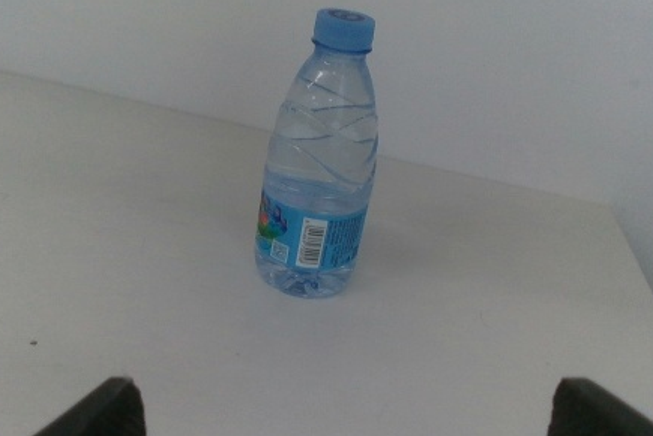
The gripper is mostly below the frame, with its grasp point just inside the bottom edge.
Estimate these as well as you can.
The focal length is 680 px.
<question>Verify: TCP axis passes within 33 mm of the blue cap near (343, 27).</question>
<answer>nope</answer>
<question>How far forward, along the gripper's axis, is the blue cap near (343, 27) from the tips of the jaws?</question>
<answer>26.7 cm</answer>
